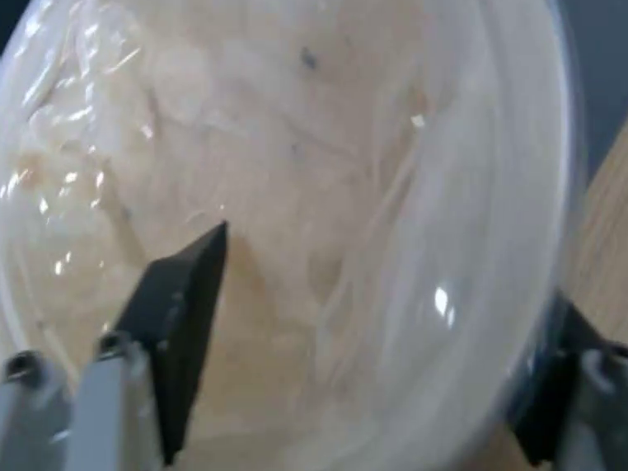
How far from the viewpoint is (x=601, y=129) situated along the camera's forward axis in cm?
15.1

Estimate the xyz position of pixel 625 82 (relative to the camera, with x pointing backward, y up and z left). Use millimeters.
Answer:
(-158, 44, -120)

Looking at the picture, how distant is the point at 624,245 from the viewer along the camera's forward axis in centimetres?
12.5

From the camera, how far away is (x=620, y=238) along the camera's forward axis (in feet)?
0.413

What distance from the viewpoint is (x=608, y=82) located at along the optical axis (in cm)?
16.0

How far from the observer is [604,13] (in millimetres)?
181

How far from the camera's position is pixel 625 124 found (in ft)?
0.479

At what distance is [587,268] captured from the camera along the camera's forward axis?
125mm

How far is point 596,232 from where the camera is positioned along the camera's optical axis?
0.130 metres

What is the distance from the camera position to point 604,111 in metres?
0.154
